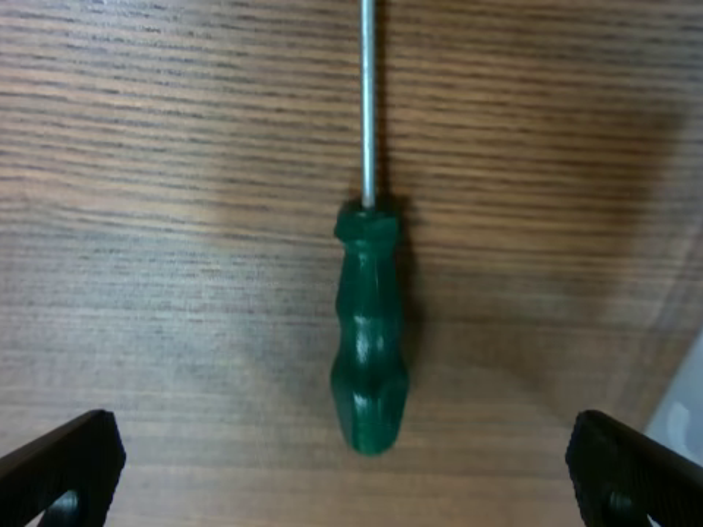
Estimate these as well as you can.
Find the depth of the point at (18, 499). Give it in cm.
6.7 cm
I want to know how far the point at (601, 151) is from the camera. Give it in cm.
10.8 cm
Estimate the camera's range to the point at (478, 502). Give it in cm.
17.0 cm
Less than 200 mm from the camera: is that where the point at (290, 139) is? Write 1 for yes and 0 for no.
1
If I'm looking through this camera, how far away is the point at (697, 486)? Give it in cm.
6.3 cm
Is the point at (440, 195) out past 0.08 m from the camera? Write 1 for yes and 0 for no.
1
